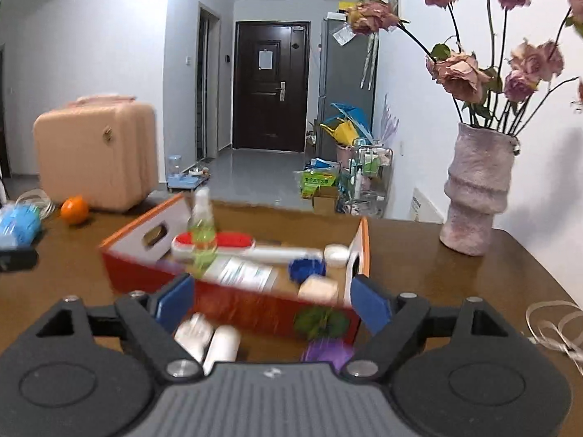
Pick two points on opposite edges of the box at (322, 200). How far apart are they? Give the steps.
Actual size ≈ 18.3 cm
Endpoints: (312, 200), (337, 200)
Apparent size = 337 - 312 = 25 px
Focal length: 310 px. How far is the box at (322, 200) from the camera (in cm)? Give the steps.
Distance from the camera = focal length * actual size / apparent size = 310 * 18.3 / 25 = 226.9 cm
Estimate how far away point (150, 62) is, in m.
2.500
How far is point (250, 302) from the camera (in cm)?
30.4
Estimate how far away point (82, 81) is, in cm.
262.0
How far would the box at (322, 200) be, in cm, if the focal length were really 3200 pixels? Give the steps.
Distance from the camera = focal length * actual size / apparent size = 3200 * 18.3 / 25 = 2342.4 cm
